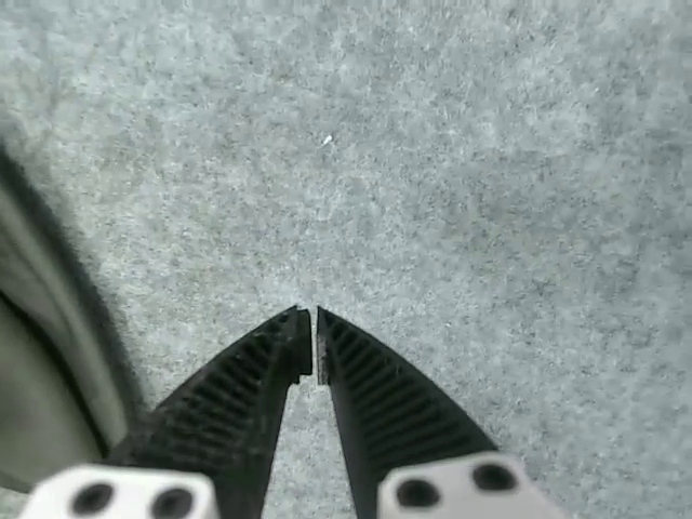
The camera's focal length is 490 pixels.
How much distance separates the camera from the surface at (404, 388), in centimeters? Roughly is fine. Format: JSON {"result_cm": 10}
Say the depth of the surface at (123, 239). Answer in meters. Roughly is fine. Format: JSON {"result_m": 0.17}
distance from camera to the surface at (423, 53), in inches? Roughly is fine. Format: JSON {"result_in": 6}
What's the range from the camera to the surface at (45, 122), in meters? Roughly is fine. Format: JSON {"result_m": 0.16}
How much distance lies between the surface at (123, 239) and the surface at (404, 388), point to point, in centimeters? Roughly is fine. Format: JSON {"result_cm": 12}
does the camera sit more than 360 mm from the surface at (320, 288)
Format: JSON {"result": false}
